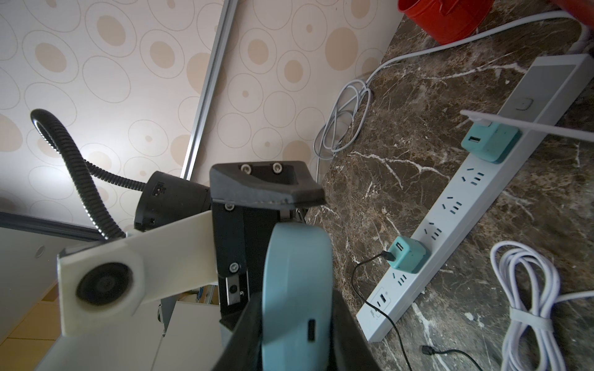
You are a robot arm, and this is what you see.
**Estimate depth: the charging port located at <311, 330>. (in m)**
0.070 m

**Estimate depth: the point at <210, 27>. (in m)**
0.543 m

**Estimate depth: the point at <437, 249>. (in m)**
0.284 m

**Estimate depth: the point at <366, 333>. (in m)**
0.351 m

